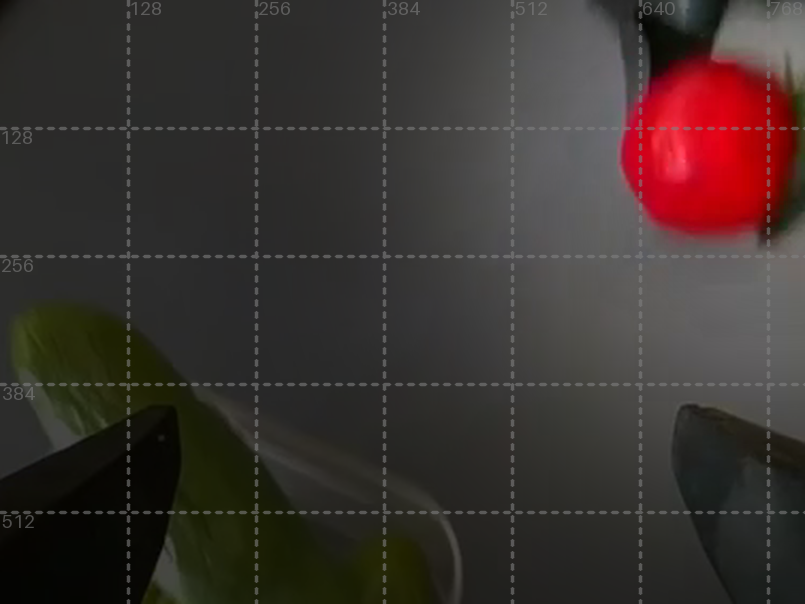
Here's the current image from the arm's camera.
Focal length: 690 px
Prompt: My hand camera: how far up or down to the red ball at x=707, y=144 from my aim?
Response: 0.03 m up

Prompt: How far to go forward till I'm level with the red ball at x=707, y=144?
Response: 0.14 m

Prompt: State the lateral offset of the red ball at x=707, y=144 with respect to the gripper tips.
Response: 0.11 m right

